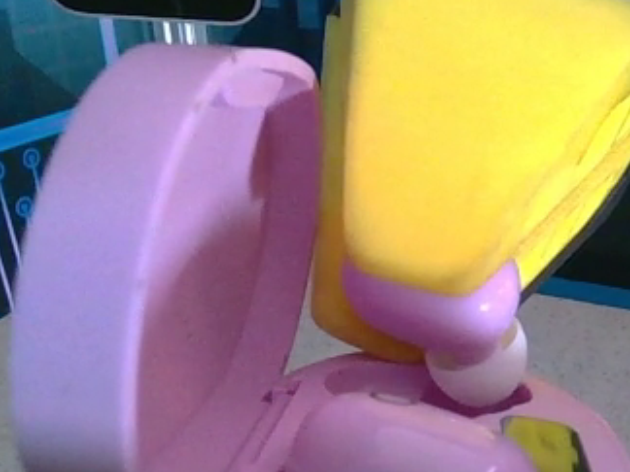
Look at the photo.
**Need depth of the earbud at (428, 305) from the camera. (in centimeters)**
Approx. 8.0 cm.

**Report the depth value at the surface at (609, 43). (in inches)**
Approx. 2.9 in.

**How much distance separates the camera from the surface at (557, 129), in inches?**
Approx. 2.9 in.

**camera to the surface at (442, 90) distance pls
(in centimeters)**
Approx. 7.6 cm.

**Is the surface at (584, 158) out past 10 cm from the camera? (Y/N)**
N.

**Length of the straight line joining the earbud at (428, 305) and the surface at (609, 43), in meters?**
Approx. 0.033 m.

